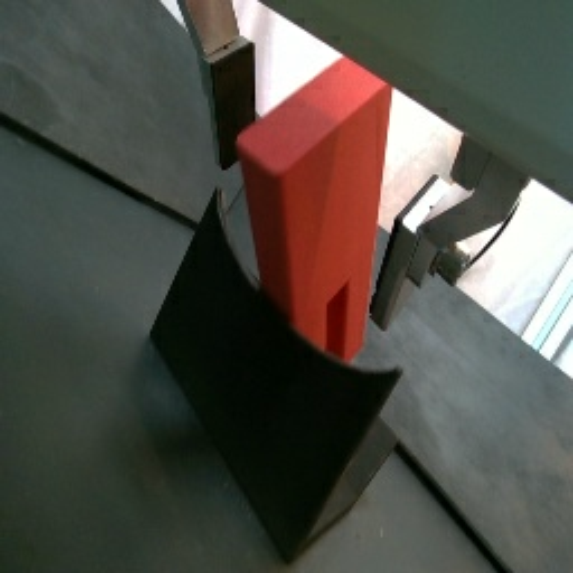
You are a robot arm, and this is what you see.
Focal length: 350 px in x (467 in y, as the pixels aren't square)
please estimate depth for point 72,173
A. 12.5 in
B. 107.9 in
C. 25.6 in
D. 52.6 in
A
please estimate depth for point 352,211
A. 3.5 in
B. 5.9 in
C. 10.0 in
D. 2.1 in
B
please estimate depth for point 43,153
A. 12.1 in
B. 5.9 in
A
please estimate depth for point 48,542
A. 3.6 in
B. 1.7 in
A
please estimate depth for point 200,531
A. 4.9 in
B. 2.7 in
A
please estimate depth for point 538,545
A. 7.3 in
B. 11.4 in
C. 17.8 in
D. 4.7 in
B
